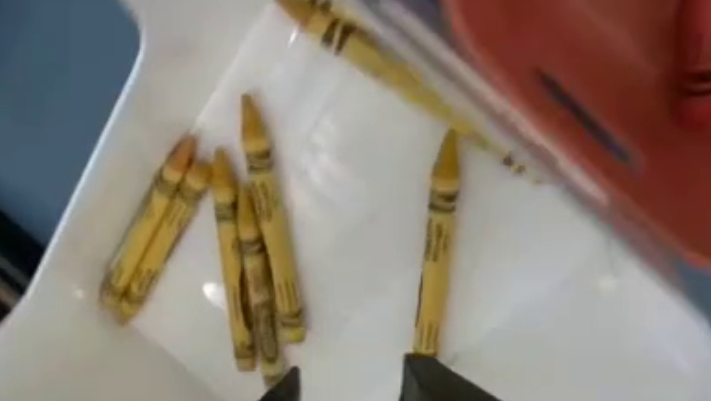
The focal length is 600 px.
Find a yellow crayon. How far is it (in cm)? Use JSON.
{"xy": [258, 146], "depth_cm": 19.3}
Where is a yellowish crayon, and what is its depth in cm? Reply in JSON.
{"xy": [179, 212], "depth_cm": 21.6}
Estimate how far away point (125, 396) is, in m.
0.247
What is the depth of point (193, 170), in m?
0.205
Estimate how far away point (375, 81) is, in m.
0.174
